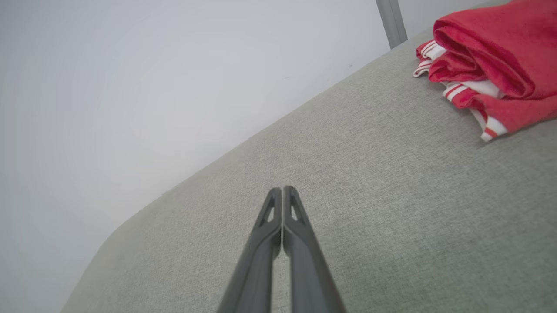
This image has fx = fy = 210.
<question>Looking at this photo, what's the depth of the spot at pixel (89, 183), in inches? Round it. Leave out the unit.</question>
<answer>24</answer>
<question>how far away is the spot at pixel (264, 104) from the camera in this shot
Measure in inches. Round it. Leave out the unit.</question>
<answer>23</answer>
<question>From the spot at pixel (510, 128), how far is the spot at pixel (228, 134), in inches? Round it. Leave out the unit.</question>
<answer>22</answer>
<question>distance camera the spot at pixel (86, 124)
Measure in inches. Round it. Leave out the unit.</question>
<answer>21</answer>
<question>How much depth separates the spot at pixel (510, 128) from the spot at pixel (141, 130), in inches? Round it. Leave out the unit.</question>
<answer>17</answer>
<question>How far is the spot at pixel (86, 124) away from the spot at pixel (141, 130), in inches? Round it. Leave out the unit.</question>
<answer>5</answer>
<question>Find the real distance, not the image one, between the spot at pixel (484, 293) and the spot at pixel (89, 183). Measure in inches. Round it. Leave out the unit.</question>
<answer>33</answer>
